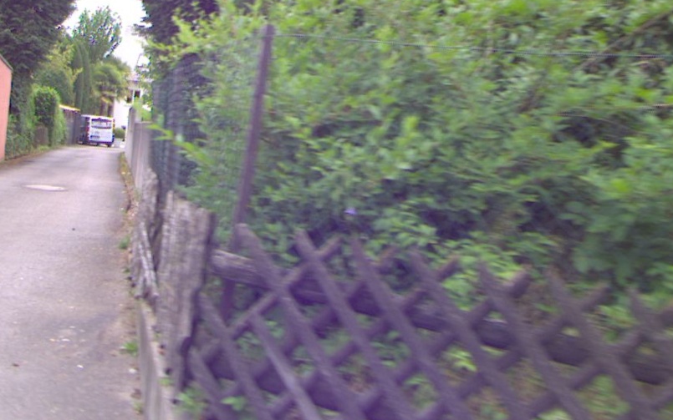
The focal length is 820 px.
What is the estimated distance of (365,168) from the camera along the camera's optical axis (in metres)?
3.28

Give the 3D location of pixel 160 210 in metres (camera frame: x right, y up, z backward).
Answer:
(-1.16, 0.00, -5.36)

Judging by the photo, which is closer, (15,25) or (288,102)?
(288,102)

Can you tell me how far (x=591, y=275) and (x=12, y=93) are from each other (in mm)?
21647

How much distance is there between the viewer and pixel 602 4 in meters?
3.53

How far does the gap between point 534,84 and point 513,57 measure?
3.00 ft

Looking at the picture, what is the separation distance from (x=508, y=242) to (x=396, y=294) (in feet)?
1.68

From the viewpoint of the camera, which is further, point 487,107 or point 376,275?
point 487,107

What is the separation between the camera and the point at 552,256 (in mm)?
3288

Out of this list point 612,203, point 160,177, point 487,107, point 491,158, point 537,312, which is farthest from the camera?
point 160,177

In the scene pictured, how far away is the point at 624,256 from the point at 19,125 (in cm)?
2211

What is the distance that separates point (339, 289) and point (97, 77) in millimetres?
57558

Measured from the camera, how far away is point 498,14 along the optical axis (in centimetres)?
359

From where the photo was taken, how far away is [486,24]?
12.3 feet

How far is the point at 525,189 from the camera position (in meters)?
3.38

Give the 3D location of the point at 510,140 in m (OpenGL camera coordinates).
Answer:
(0.74, 0.29, -3.63)

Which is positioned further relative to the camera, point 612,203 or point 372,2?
point 372,2

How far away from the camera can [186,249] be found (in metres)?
3.60

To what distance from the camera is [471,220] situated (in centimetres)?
346

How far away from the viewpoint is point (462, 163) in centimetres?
364

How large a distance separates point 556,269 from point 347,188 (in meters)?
0.89

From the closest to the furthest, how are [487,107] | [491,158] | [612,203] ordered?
[612,203] < [491,158] < [487,107]

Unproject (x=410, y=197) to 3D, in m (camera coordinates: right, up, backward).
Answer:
(0.30, 0.05, -3.50)
